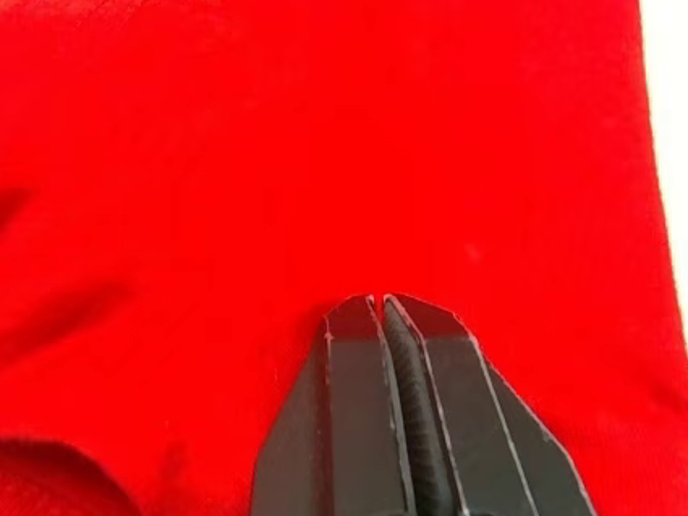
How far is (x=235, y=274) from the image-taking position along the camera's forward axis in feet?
0.324

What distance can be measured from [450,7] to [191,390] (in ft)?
0.355

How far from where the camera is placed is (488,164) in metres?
0.124

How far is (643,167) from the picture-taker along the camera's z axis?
131 mm

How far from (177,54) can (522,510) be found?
10.0 cm

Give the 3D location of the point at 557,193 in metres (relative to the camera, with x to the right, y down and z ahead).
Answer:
(0.040, -0.012, 0.123)

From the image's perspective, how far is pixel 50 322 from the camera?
8.7 centimetres

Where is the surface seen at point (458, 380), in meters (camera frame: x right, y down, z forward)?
(0.012, 0.013, 0.068)

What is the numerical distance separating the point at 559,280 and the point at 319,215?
42 mm

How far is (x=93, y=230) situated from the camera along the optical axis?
0.096 m

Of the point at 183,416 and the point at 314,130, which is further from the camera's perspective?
the point at 314,130

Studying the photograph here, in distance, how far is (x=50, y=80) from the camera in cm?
10.8

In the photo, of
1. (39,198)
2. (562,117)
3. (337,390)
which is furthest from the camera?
(562,117)

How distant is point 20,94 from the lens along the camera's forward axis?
4.10 inches

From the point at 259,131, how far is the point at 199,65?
19mm

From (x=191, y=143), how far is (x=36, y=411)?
0.172 feet

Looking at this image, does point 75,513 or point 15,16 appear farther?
point 15,16

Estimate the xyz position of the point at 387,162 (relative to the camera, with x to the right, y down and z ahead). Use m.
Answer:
(0.008, -0.017, 0.118)

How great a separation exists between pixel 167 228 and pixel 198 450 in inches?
1.45

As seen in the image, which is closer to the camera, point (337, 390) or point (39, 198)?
point (337, 390)

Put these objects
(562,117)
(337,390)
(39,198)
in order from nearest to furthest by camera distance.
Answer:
(337,390)
(39,198)
(562,117)

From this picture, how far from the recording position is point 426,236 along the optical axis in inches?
4.35

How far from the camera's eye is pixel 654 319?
109 mm
